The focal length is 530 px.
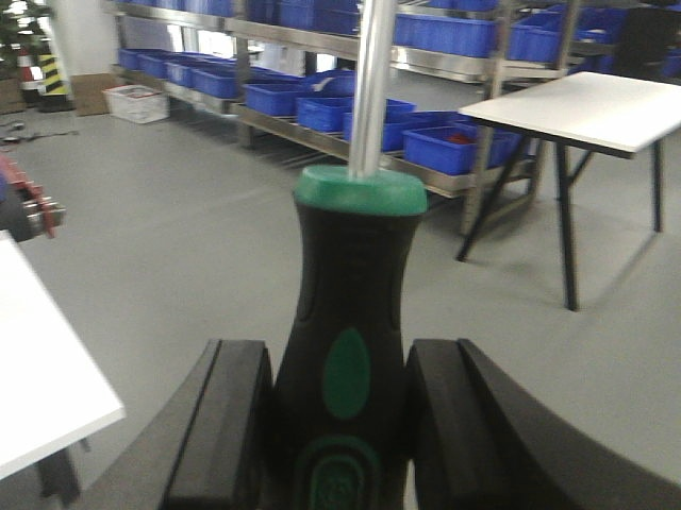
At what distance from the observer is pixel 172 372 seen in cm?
173.9

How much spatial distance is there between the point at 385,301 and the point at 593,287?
232.7 cm

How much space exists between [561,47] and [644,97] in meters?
0.465

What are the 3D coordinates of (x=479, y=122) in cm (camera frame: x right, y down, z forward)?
(53.7, -45.1, 204.7)

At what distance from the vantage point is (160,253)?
94.95 inches

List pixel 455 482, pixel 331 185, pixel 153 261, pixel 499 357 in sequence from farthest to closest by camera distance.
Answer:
pixel 153 261
pixel 499 357
pixel 331 185
pixel 455 482

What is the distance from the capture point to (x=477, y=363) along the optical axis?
3.82 inches

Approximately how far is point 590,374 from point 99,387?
1546mm

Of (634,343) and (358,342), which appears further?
(634,343)

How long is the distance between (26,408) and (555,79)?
2.609 metres

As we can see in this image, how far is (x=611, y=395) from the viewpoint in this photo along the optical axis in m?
1.652

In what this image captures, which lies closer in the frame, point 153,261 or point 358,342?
point 358,342

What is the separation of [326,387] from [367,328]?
0.013 m

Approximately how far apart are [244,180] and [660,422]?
2.413 m

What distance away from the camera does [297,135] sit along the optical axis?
3.046 metres

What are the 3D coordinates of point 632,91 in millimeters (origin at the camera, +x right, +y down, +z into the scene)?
(1284, -649, 2336)

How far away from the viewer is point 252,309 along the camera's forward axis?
2.029 m

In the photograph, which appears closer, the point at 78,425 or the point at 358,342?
the point at 358,342

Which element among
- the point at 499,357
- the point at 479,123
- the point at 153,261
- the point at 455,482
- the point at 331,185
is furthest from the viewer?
the point at 153,261

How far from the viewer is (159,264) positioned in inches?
92.02

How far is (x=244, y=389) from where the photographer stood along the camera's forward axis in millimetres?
91

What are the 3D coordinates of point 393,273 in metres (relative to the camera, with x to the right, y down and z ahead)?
(0.010, 0.007, 0.102)

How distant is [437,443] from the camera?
84mm
